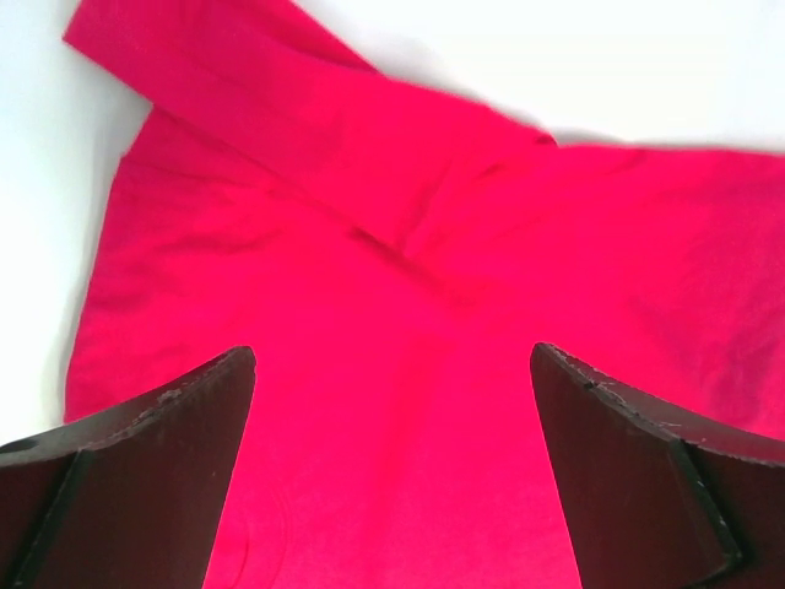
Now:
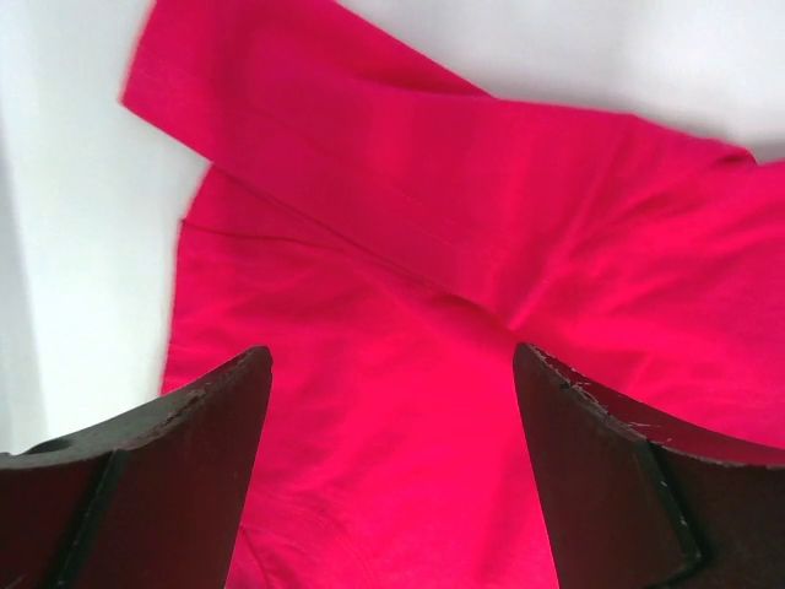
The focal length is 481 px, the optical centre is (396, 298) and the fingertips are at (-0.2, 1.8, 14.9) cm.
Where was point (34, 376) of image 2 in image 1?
out of view
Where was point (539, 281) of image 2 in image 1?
[425, 223]
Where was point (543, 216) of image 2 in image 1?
[427, 172]
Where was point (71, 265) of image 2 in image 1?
out of view
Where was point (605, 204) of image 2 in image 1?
[467, 166]
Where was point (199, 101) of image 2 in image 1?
[147, 48]
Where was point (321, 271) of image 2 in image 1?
[249, 209]
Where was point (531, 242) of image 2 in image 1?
[419, 191]
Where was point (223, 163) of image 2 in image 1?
[165, 105]
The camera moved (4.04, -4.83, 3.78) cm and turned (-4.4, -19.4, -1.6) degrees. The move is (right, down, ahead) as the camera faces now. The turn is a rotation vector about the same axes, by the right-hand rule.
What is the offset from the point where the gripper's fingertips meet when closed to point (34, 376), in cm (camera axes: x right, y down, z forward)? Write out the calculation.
Match in image 1: out of view, so can't triangulate
Depth by eye ≈ 21.6 cm
Right of the camera ≈ -16.5 cm
Down from the camera ≈ 3.5 cm
From the fingertips = (right, down, depth) − fingertips = (-16.5, 3.5, 21.6) − (-0.2, 1.8, 14.9) = (-16.3, 1.7, 6.7) cm
Would the fingertips close on that exact spot? no
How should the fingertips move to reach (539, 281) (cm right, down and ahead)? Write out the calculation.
Match in image 1: (425, 223)
Lens distortion: small
Corrected for the turn = (425, 223) rotated by (4.4, 19.4, 1.6) degrees = (604, 180)
Shift in y = 180 − 281 = -101 px
Pixels from centre = 180 − 298 = -118 px
Depth = (focal length × move down − pixels from centre × move ahead) ÷ shift = (481 × (-4.83) − (-118) × 3.78) ÷ (-101) = (-2323.23 − (-446.04)) ÷ (-101) = -1877.19 ÷ (-101) = 18.6 cm
Right of the camera = (x − centre x) × depth ÷ focal length = (539 − 396) × 18.6 ÷ 481 = 5.5 cm
Down from the camera = (y − centre y) × depth ÷ focal length = (281 − 298) × 18.6 ÷ 481 = -0.7 cm
From the fingertips = (right, down, depth) − fingertips = (5.5, -0.7, 18.6) − (-0.2, 1.8, 14.9) = (5.7, -2.5, 3.7) cm
Would the fingertips close on that exact spot? no
